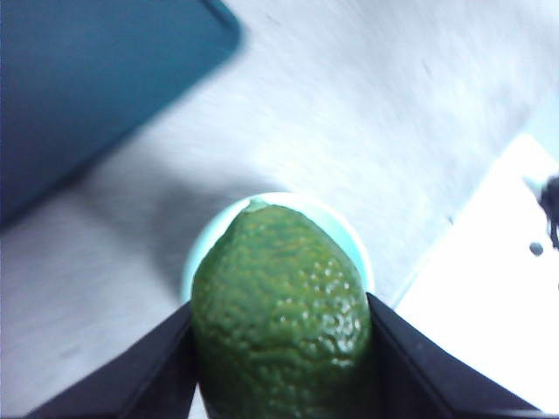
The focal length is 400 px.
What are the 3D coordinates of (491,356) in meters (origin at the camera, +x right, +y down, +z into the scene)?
(0.177, 0.127, 0.345)

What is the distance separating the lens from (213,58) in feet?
1.049

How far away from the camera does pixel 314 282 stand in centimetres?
9.9

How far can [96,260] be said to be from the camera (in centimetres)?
26.0

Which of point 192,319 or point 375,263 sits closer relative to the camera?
point 192,319

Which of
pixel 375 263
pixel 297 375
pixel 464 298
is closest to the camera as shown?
pixel 297 375

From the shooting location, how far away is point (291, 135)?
32.9 cm

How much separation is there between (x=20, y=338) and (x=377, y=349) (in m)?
0.231

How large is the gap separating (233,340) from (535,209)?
405 millimetres

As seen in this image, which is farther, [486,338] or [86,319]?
[486,338]

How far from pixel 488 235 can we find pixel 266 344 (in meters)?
0.341

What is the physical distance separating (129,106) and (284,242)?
0.752 ft

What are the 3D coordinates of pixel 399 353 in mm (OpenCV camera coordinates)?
(25, 31, 87)

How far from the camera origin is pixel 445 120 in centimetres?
38.8

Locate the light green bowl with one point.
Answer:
(354, 239)

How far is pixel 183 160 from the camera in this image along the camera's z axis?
294 millimetres

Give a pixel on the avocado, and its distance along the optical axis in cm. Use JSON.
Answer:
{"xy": [281, 311], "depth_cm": 9.5}

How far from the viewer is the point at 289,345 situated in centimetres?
9.3

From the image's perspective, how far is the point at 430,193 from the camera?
0.363 meters
